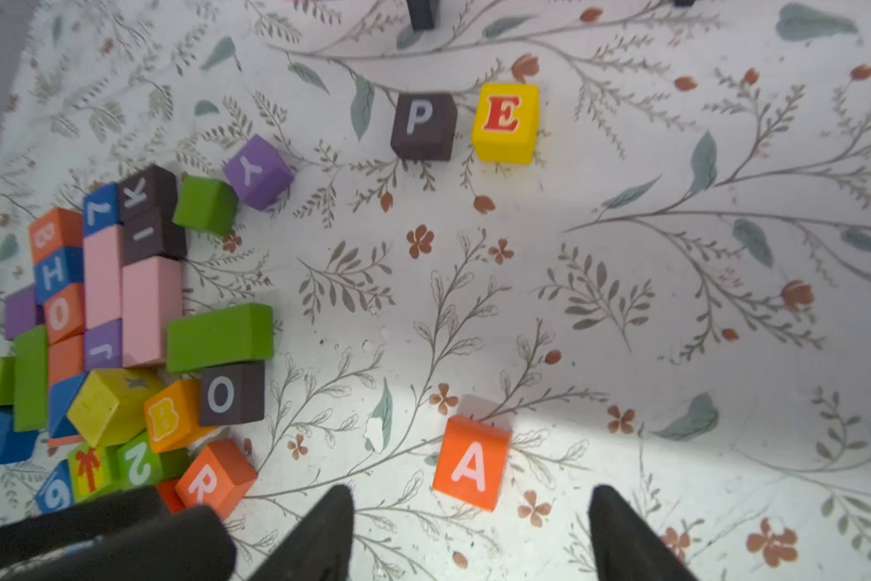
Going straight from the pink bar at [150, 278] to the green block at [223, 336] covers 7 centimeters.
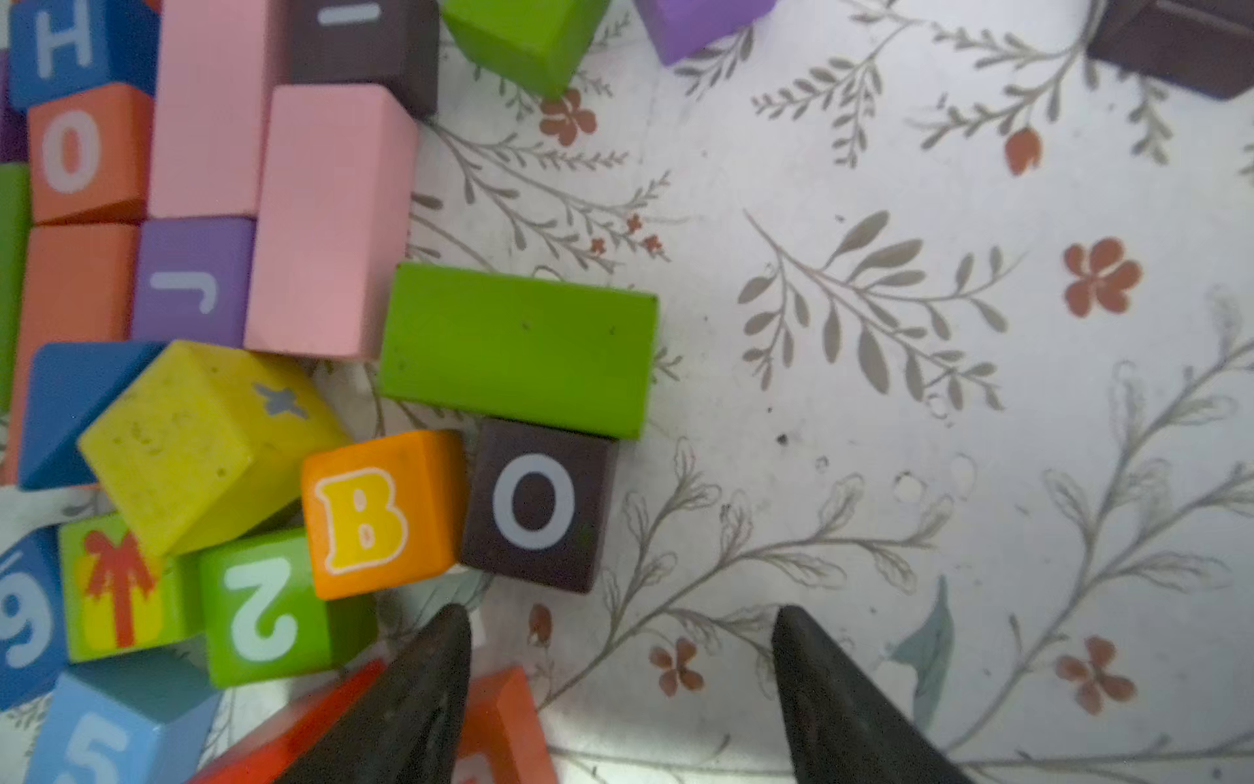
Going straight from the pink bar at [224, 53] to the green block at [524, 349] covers 10 centimeters.
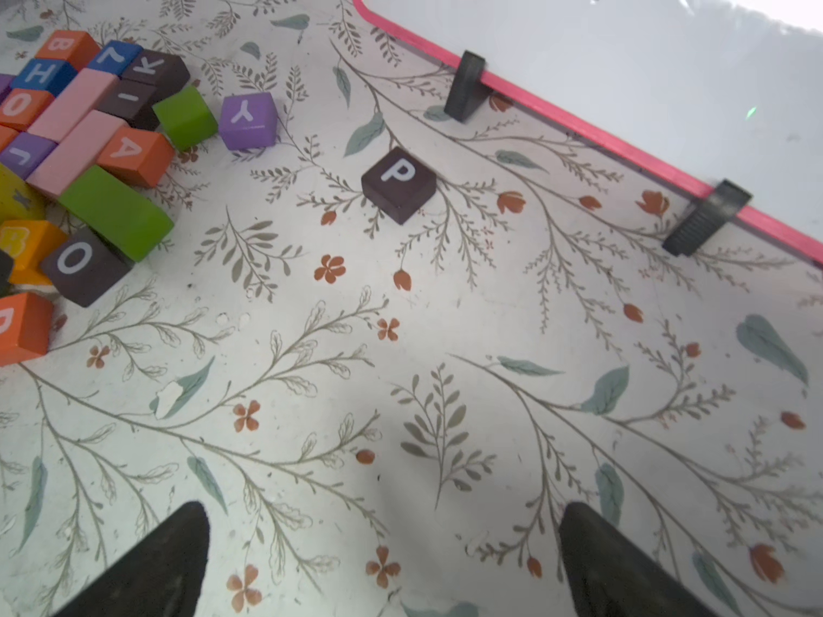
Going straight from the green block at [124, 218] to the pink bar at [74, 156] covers 7 centimeters.
